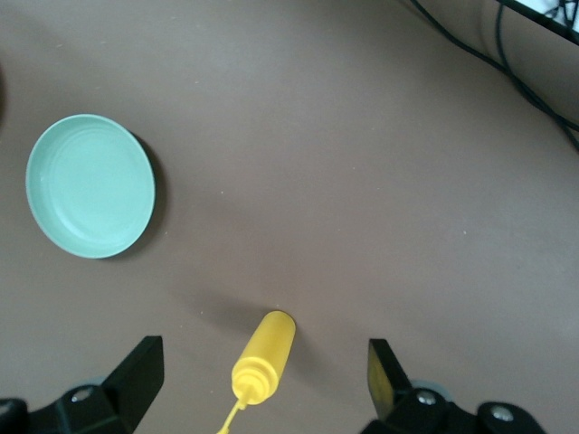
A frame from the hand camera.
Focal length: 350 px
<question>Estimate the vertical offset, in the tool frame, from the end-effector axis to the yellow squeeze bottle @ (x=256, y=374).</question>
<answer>down by 11.4 centimeters</answer>
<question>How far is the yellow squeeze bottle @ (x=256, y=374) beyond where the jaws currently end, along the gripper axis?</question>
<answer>16.7 centimeters</answer>
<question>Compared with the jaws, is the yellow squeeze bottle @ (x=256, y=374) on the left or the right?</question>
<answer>left</answer>
